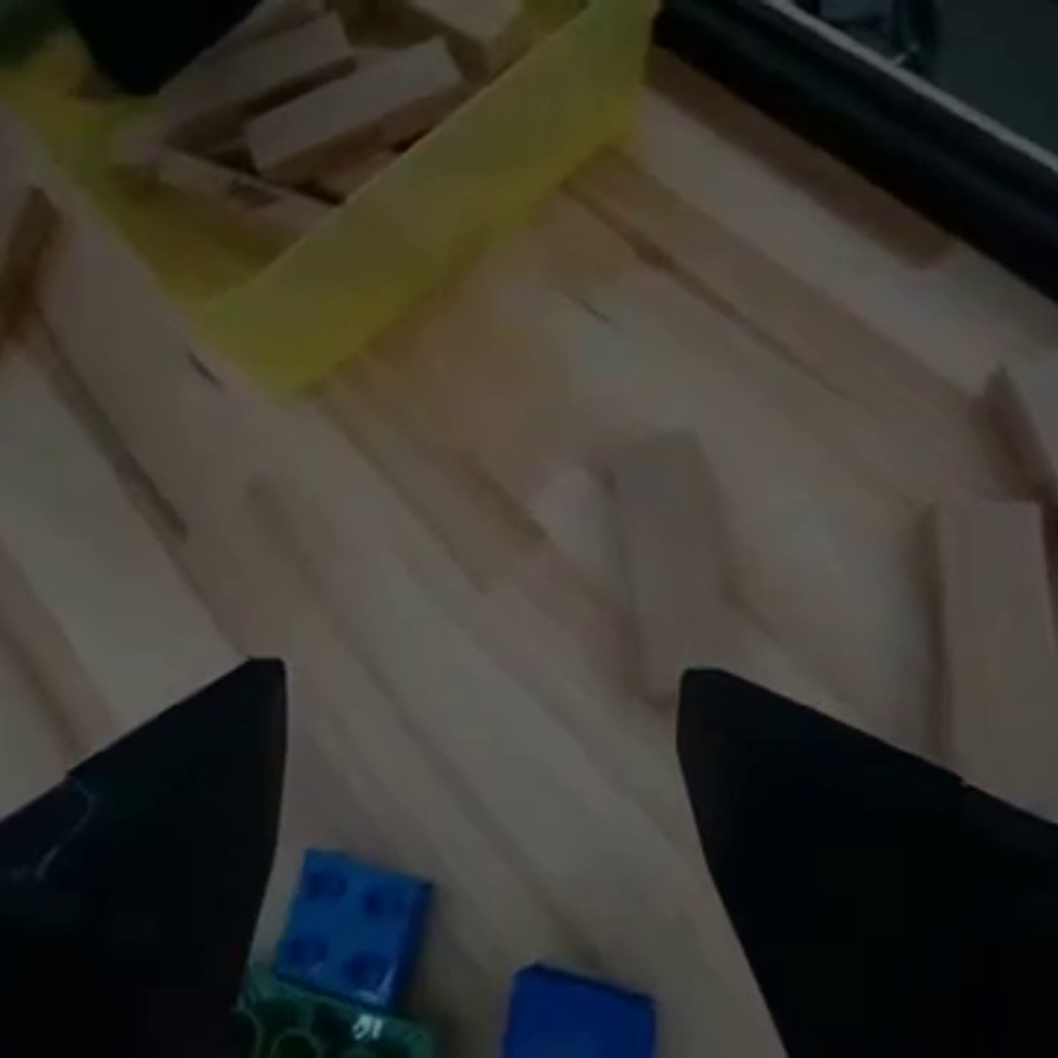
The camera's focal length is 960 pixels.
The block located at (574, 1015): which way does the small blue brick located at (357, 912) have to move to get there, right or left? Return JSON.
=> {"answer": "right"}
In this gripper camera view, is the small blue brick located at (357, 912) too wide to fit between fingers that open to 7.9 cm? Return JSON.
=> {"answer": false}
